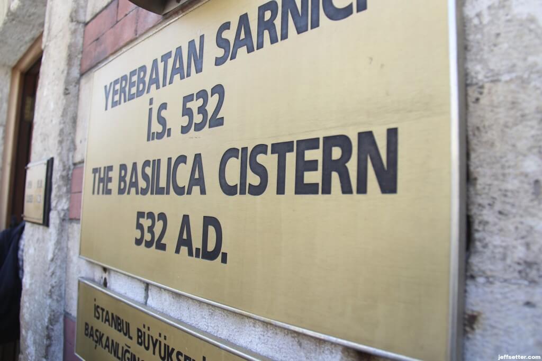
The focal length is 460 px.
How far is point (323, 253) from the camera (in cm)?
111.0
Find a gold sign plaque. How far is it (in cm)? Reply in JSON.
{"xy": [38, 192], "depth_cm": 221.6}
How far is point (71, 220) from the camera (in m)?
2.066
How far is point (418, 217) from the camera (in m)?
0.998
